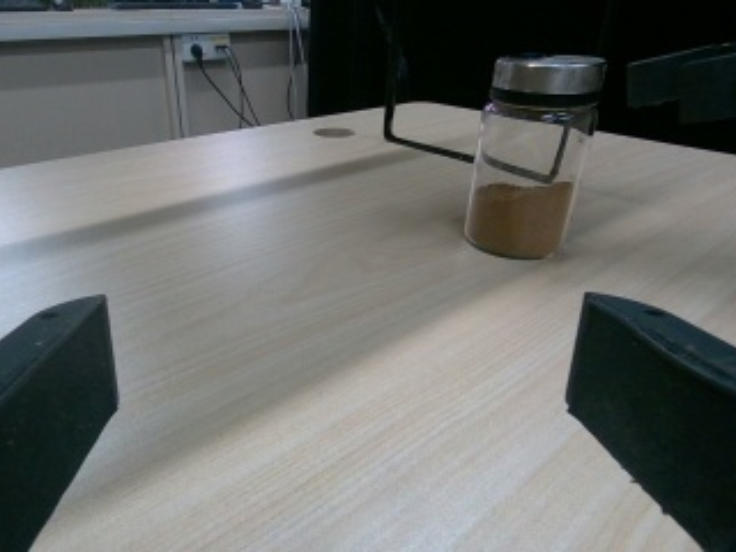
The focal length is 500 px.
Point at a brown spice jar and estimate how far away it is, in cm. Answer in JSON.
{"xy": [518, 215], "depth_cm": 28.3}
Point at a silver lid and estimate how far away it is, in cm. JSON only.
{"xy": [564, 74], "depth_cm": 24.3}
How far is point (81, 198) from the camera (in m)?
0.387
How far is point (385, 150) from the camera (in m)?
0.513
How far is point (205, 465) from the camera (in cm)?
16.3
